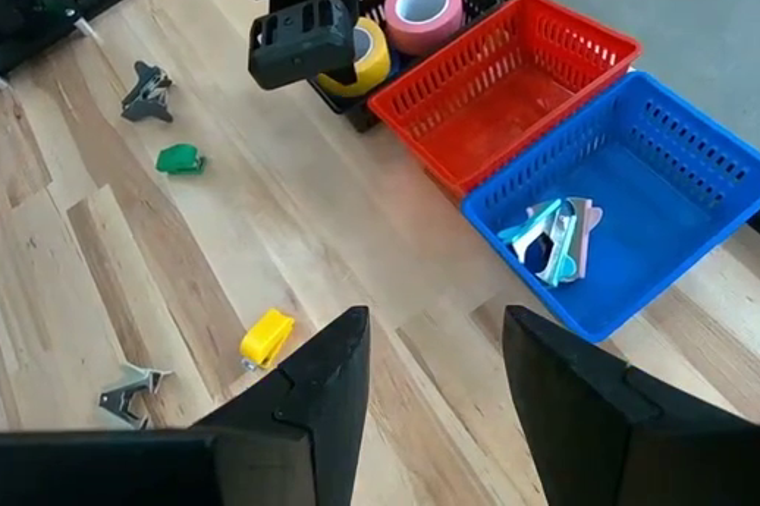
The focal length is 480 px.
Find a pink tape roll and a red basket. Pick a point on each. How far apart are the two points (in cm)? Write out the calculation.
Pink tape roll: pixel (426, 0), depth ≈ 38.5 cm
Red basket: pixel (492, 93), depth ≈ 38.8 cm
Difference in the image plane ≈ 9.2 cm
Depth difference = 38.8 − 38.5 = 0.3 cm
Distance = √(difference in the image plane² + depth difference²) = √(9.2² + 0.3²) = 9.2 cm
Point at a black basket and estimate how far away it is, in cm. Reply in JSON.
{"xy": [354, 109], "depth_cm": 36.1}
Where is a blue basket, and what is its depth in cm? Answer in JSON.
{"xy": [638, 154], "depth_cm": 34.1}
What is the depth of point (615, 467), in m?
0.062
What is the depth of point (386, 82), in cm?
36.3
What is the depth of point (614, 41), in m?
0.312
